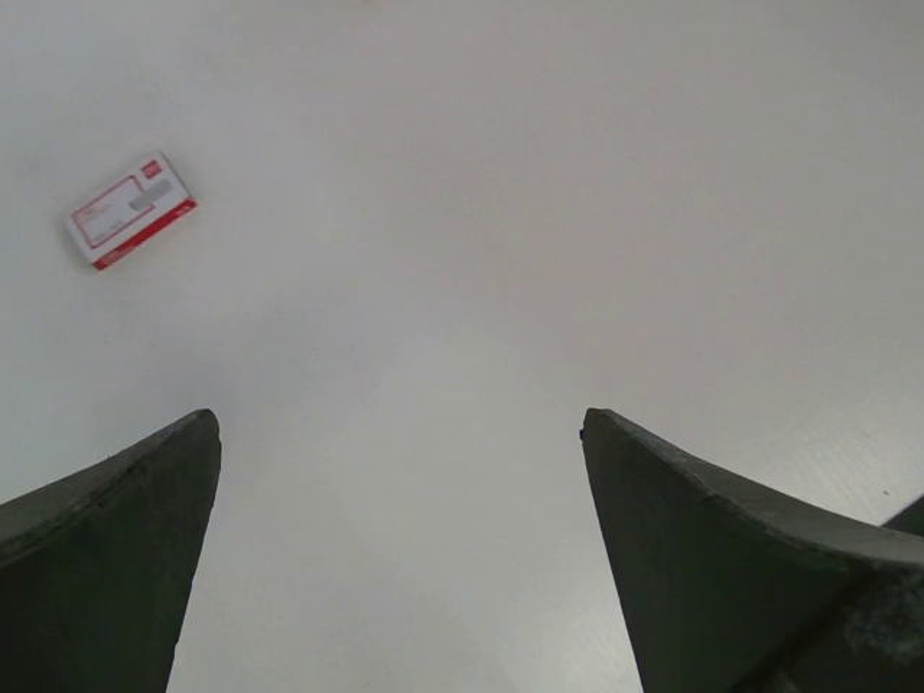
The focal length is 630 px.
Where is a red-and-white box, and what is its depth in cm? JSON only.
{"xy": [142, 201], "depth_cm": 35.3}
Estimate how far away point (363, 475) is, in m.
0.33
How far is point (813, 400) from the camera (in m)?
0.33
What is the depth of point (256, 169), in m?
0.36
